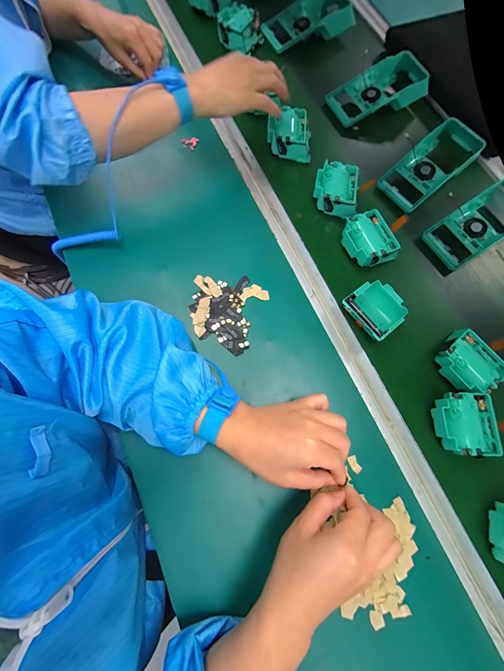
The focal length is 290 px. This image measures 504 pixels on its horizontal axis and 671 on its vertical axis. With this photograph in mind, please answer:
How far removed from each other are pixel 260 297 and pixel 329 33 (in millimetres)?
651

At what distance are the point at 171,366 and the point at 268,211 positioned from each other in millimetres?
310

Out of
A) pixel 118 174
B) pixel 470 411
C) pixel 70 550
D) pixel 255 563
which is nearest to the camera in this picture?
pixel 70 550

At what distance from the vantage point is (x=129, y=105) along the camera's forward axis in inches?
13.00

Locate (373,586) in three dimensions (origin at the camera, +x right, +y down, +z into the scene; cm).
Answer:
(13.4, 27.8, 31.5)

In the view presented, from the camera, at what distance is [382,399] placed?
383mm

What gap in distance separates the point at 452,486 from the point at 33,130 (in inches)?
25.00

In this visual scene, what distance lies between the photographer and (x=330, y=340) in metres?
0.404

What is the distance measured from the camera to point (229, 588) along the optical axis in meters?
0.313

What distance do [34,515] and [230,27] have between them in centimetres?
82.3

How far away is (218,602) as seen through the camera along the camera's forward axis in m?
0.308

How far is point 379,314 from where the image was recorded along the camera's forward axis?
41.3 cm

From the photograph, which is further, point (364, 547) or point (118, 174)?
point (118, 174)

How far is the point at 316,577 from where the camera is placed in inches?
9.60

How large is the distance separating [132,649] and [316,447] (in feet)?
0.728

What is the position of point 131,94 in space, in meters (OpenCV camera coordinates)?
(-0.139, -0.280, 0.330)

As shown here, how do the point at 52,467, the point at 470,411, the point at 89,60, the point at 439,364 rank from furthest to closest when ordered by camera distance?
the point at 89,60 > the point at 439,364 > the point at 470,411 > the point at 52,467

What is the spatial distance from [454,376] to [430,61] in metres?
0.799

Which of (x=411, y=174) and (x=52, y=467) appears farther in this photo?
(x=411, y=174)

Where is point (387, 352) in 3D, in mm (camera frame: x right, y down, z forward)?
(197, 24, 413)

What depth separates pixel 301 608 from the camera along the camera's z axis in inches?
9.48

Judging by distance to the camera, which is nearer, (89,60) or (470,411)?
(470,411)

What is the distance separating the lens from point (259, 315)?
15.87 inches
